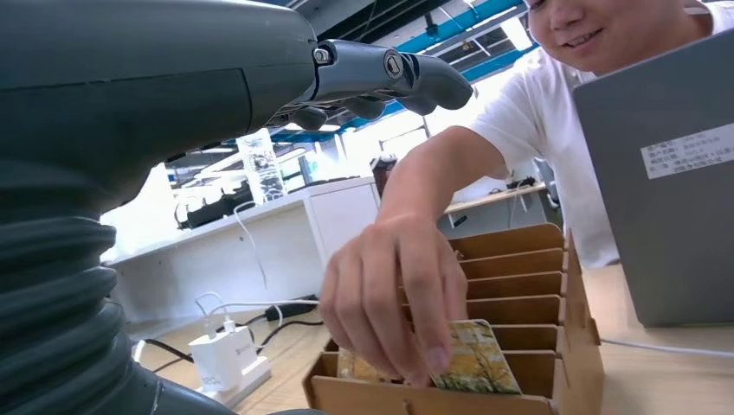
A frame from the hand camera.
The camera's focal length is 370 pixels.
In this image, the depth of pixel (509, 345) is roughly 25.4 cm.
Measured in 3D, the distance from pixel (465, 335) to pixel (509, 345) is 7.0 cm.
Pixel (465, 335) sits 20.5 cm from the camera.
